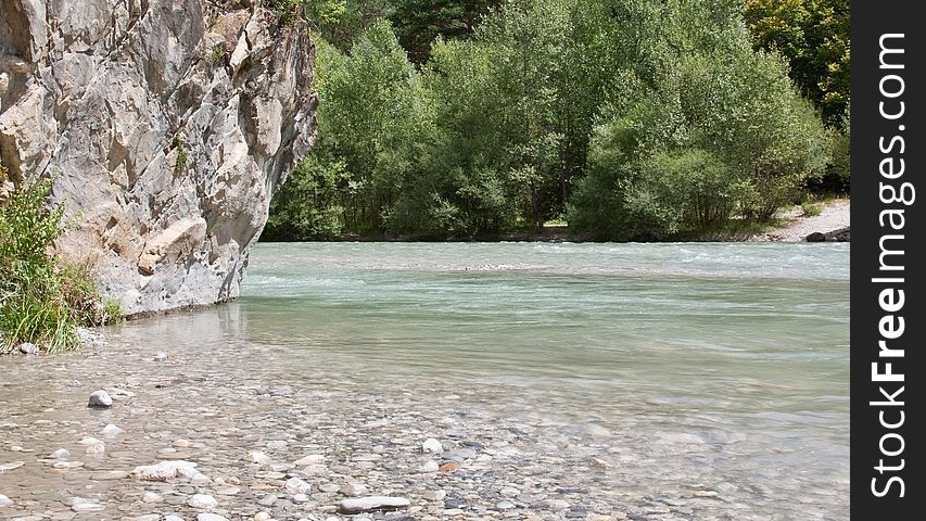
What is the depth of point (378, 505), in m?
5.148
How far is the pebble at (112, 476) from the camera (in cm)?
564.8
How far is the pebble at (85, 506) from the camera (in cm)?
505.5
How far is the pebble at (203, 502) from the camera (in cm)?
514.8
